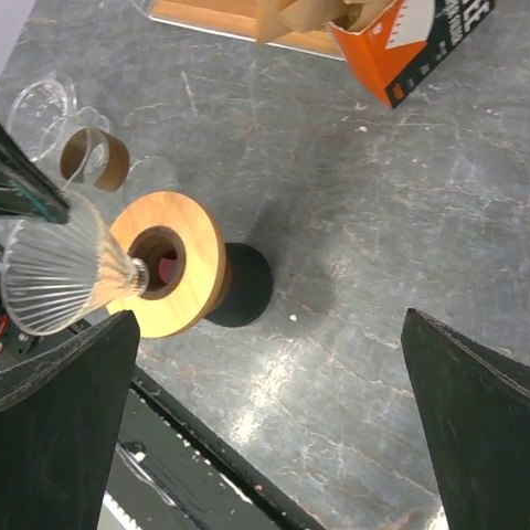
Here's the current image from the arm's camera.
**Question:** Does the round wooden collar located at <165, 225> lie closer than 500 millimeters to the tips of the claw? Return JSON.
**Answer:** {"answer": true}

